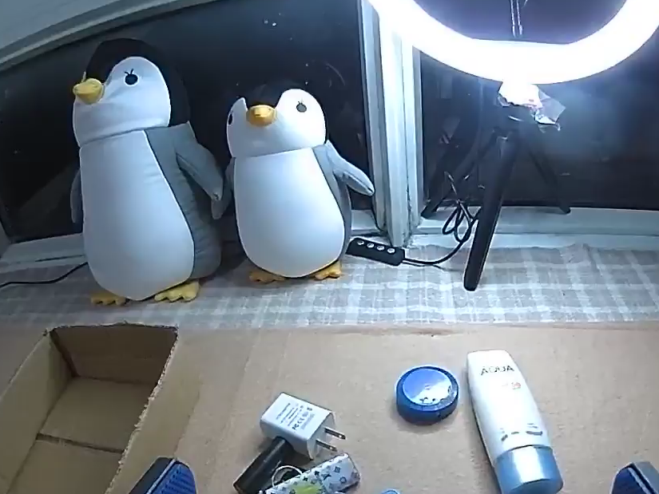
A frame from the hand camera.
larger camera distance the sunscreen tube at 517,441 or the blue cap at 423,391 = blue cap
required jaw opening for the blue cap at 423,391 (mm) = 49
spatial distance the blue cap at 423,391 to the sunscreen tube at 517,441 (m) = 0.09
